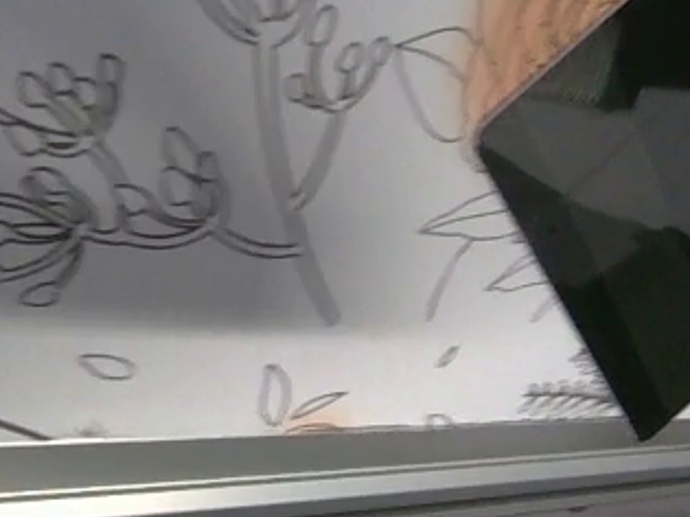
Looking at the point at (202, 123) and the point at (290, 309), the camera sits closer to the point at (202, 123).
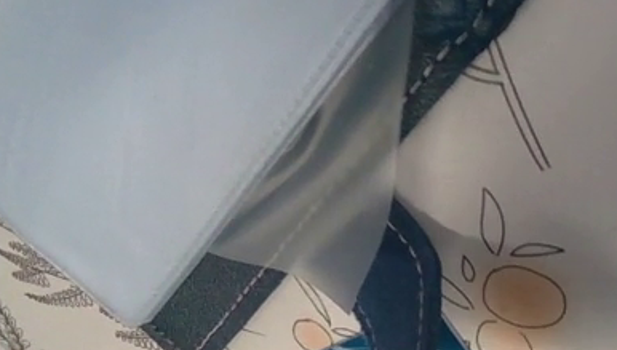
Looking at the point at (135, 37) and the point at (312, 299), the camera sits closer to the point at (135, 37).
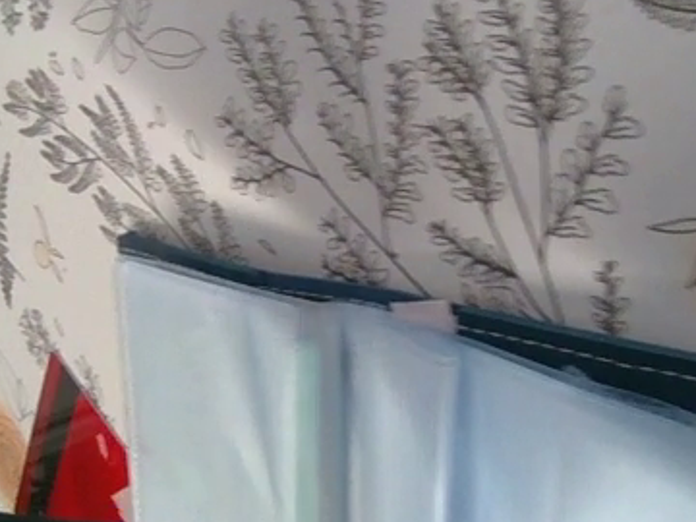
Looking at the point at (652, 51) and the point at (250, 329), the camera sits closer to the point at (652, 51).
